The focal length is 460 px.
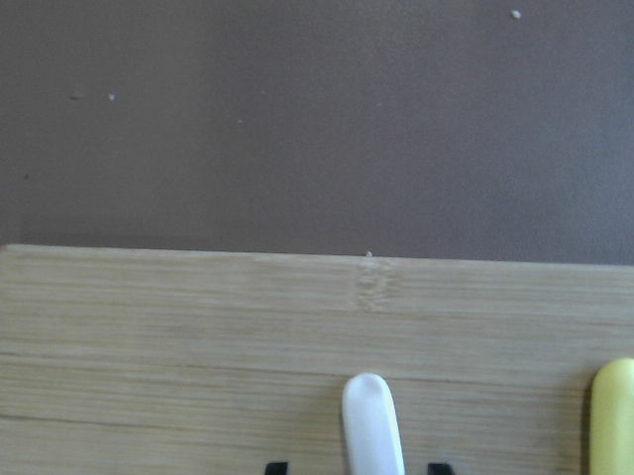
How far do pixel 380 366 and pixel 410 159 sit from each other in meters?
0.08

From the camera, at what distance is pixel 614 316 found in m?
0.16

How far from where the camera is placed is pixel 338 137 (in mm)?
183

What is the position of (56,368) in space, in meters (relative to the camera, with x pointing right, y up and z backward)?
(-0.096, -0.049, -0.168)

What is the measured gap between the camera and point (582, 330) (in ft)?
0.51

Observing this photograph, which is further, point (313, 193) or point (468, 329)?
point (313, 193)

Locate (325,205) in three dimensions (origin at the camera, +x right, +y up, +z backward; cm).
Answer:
(0.3, 1.2, -18.1)

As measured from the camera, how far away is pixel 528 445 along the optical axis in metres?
0.15

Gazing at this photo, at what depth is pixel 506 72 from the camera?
0.18m

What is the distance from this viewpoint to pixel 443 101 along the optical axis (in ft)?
0.59

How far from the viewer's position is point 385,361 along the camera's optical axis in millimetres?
160

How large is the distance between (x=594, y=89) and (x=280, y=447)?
0.18 metres

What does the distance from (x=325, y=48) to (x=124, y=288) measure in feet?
0.40

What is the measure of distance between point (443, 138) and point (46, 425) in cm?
18.4

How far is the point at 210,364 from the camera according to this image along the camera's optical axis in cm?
16.4

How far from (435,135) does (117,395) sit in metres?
0.15

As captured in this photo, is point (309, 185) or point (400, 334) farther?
point (309, 185)

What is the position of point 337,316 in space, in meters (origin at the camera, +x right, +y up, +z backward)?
(0.007, -0.028, -0.162)

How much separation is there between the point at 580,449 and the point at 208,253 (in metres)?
0.14

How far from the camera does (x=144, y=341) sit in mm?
166
